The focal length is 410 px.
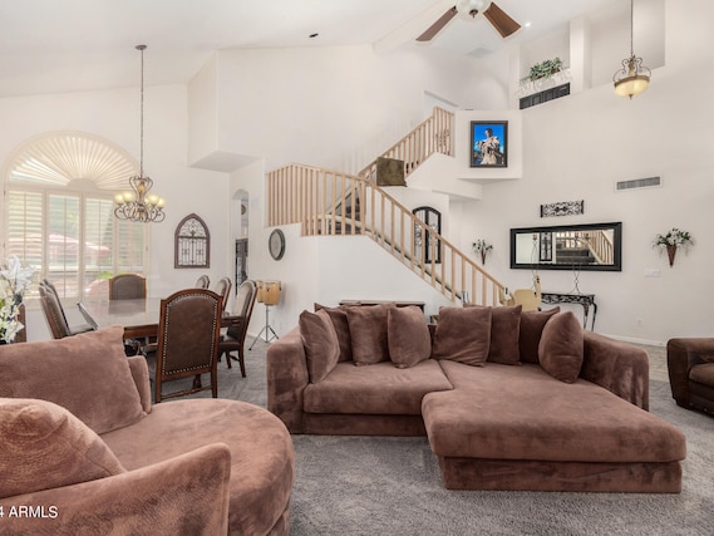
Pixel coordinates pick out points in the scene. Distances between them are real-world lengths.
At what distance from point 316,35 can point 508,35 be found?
3.24 m

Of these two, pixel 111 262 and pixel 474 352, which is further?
pixel 111 262

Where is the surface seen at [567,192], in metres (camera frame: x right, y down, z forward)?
(3.73, -1.33, 7.04)

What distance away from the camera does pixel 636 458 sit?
1979 millimetres

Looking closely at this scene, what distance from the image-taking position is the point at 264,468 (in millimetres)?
1472

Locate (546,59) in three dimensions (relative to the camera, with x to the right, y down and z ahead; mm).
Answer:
(4044, -4436, 8506)

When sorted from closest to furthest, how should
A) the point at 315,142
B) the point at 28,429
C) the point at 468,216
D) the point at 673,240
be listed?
the point at 28,429, the point at 673,240, the point at 315,142, the point at 468,216

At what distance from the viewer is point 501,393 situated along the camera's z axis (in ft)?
8.09

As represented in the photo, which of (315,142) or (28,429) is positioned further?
(315,142)

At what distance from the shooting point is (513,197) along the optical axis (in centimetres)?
786

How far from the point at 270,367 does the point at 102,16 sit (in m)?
3.98

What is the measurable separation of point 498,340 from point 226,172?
234 inches

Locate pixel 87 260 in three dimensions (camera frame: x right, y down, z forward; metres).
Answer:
(-4.03, -0.11, 6.23)

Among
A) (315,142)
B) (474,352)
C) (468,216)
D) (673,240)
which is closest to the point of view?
(474,352)

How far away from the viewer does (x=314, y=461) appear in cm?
244

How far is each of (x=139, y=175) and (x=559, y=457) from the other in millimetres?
6701

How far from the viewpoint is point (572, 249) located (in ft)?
22.8

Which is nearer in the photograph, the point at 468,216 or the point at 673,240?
the point at 673,240

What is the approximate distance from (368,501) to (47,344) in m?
1.67

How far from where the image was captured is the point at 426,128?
761cm

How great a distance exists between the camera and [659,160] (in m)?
5.95

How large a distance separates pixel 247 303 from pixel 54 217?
3826 mm

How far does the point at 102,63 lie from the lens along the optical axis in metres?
5.30
